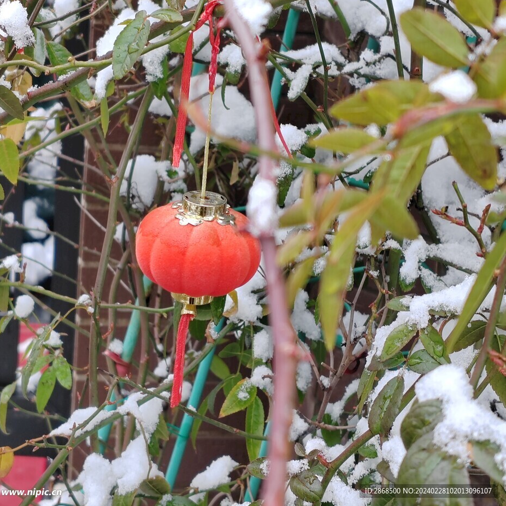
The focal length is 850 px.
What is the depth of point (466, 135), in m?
0.29
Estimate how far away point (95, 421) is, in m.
0.52
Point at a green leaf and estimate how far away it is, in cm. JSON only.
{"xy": [341, 268], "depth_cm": 25.9}
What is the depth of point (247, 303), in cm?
53.4
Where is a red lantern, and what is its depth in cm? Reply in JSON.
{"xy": [196, 258], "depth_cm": 39.1}
